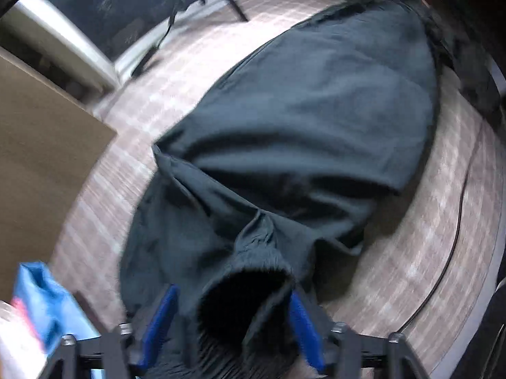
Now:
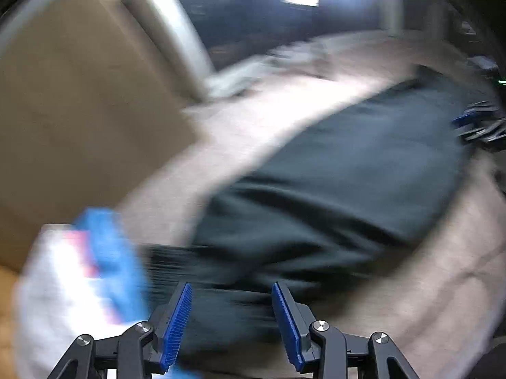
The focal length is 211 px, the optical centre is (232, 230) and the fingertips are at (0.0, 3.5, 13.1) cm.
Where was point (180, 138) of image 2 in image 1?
[98, 140]
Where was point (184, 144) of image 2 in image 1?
[103, 146]
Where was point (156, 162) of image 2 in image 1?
[79, 180]
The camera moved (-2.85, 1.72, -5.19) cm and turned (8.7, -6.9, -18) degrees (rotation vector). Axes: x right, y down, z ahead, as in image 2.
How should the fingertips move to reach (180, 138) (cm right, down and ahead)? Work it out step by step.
In image 1: (98, 140)
Lens distortion: too large to triangulate
Depth by eye ≈ 29.3 cm
Right of the camera ≈ -7.9 cm
Down from the camera ≈ -14.0 cm
Offset = (right, down, depth) − fingertips = (-7.9, -14.0, 29.3) − (0.0, 3.5, 13.1) = (-7.9, -17.5, 16.2) cm
Between the fingers? no
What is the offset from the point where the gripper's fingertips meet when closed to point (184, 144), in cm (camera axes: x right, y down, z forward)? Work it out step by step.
In image 1: (103, 146)
Lens distortion: too large to triangulate
Depth by eye ≈ 30.2 cm
Right of the camera ≈ -7.5 cm
Down from the camera ≈ -13.2 cm
Offset = (right, down, depth) − fingertips = (-7.5, -13.2, 30.2) − (0.0, 3.5, 13.1) = (-7.5, -16.7, 17.1) cm
Between the fingers? no
